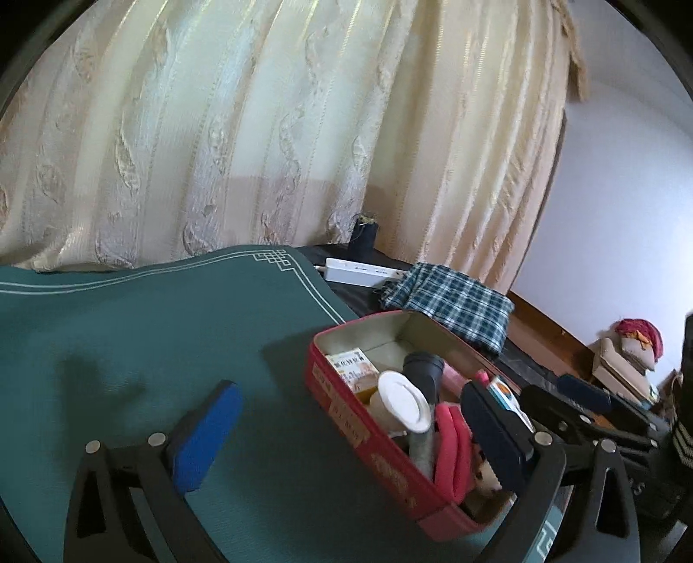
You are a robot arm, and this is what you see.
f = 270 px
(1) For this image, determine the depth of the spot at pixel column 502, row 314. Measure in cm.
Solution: 38.8 centimeters.
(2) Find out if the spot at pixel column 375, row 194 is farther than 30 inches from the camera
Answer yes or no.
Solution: No.
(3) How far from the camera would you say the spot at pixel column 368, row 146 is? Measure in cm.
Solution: 50.8 centimeters.
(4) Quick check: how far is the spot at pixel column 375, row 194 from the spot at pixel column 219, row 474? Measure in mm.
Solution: 654 millimeters.
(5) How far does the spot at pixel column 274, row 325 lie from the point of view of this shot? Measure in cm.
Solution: 35.6 centimeters.
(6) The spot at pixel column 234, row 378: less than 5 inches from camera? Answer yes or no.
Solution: No.
